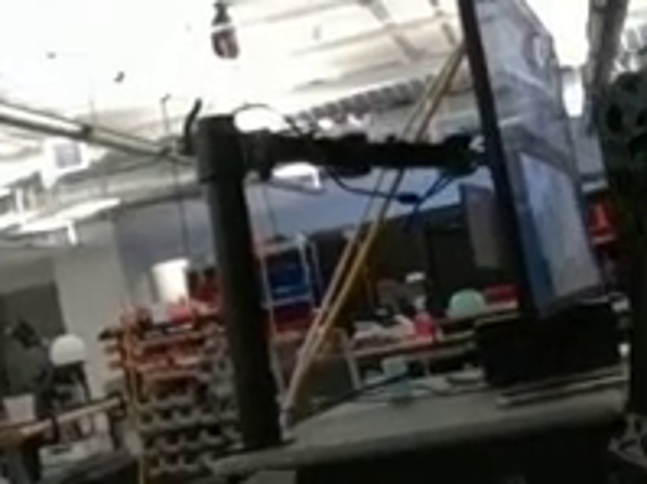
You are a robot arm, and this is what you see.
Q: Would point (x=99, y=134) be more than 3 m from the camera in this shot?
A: yes
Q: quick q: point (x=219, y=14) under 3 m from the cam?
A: no
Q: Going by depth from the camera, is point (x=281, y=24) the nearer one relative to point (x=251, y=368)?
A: no
